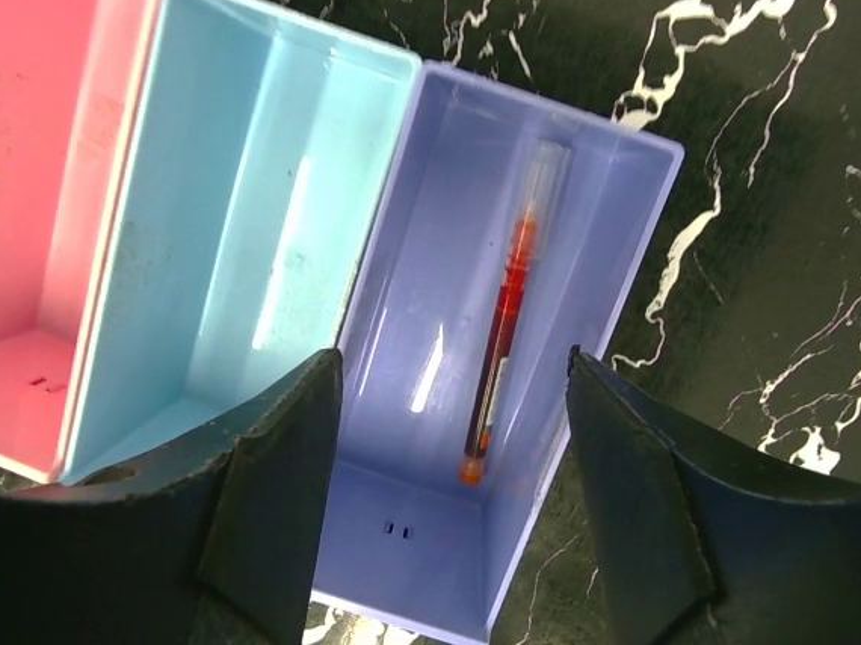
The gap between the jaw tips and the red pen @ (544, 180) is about 10.3 cm.
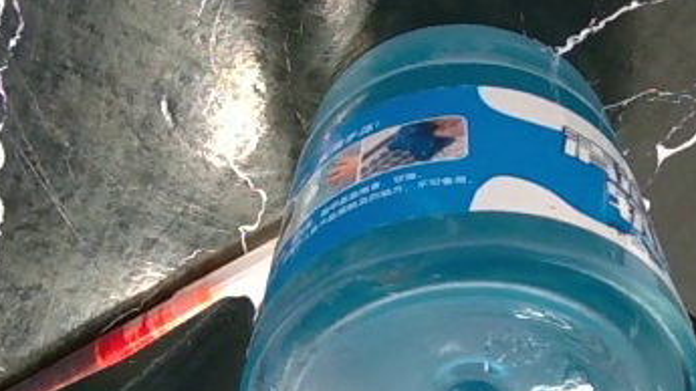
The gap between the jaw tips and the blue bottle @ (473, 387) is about 4.6 cm.
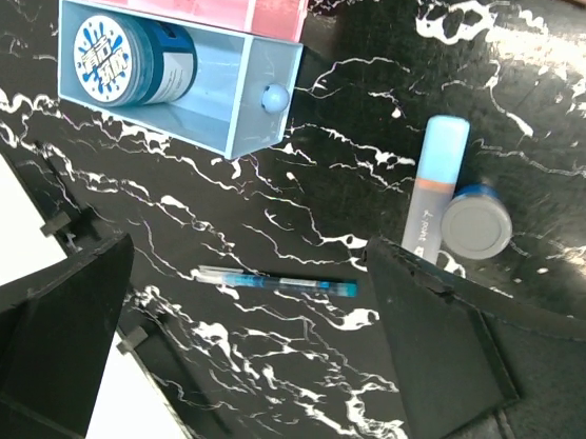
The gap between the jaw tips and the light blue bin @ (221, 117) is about 20.2 cm.
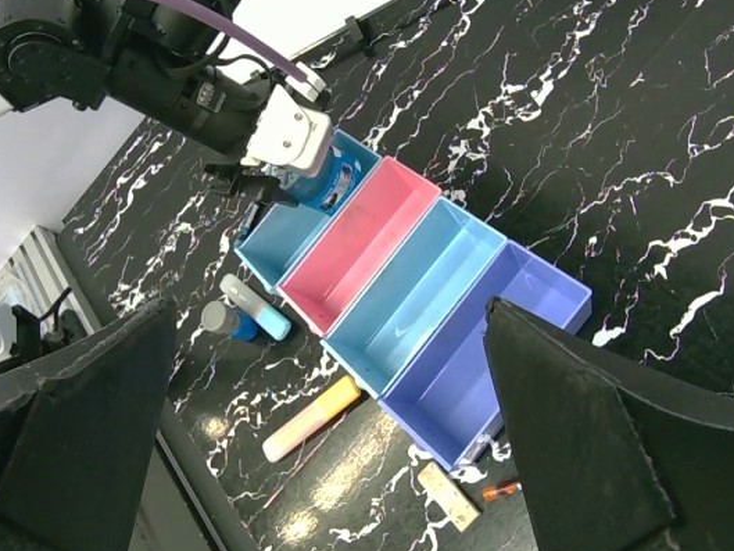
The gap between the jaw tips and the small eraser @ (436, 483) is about 36.5 cm.
